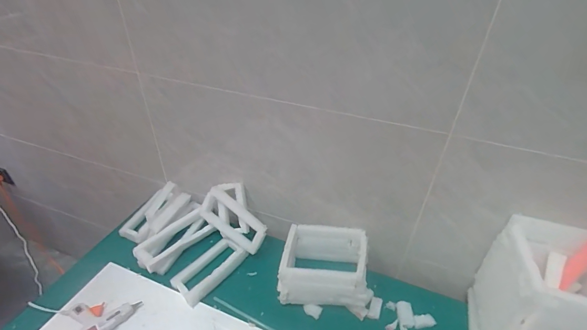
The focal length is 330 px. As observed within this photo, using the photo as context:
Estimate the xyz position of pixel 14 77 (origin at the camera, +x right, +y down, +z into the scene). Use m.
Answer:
(-0.976, -0.307, 1.151)

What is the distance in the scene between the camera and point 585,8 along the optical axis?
1.670 feet

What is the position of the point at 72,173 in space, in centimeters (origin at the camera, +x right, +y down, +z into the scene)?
(-95.8, 3.5, 142.6)

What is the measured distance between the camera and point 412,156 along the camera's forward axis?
2.506 ft

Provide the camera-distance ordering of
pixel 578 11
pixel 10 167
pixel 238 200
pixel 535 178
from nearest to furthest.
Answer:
1. pixel 578 11
2. pixel 535 178
3. pixel 238 200
4. pixel 10 167

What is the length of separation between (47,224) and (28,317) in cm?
109.7

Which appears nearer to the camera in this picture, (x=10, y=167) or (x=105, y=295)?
(x=105, y=295)

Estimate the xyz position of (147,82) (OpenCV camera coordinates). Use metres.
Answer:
(-0.403, -0.229, 0.906)

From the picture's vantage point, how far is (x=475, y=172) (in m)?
0.72

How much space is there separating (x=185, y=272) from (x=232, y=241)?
15.0 cm

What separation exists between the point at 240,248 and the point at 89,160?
28.69 inches

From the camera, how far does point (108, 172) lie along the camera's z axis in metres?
1.22

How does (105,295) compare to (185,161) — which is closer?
(105,295)

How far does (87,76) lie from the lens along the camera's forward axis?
3.206 ft

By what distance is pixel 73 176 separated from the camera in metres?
1.44

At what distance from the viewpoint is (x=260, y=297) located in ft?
2.85

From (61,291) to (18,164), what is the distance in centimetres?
95.5

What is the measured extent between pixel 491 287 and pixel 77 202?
1.69 meters

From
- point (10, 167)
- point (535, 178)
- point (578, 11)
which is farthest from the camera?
point (10, 167)

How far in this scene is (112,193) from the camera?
4.941 feet

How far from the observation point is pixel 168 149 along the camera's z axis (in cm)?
104.5

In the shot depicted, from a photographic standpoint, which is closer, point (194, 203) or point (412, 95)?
point (412, 95)

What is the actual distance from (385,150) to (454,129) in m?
0.17
